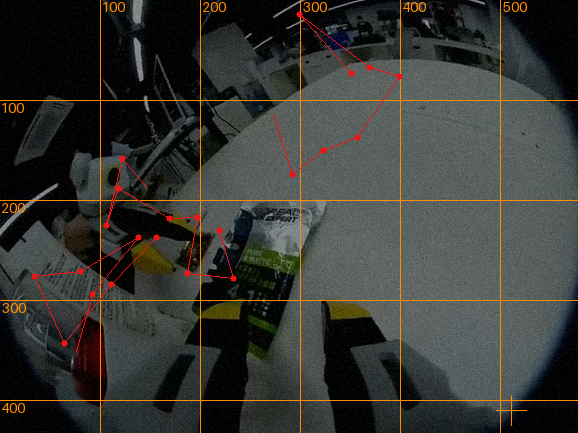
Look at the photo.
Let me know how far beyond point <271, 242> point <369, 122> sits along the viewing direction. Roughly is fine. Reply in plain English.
Point <369, 122> is farther by 6 centimetres.
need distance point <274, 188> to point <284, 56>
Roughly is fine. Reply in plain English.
roughly 435 centimetres
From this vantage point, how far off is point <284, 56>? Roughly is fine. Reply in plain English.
I'd estimate 298 centimetres.
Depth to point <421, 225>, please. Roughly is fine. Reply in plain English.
Close to 13 centimetres.
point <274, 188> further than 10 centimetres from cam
Yes.
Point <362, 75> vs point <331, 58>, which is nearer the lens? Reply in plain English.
Pretty sure it's point <362, 75>.
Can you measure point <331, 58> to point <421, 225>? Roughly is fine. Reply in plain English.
My estimate is 250 centimetres.
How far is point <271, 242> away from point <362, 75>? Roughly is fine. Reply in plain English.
Around 60 centimetres.
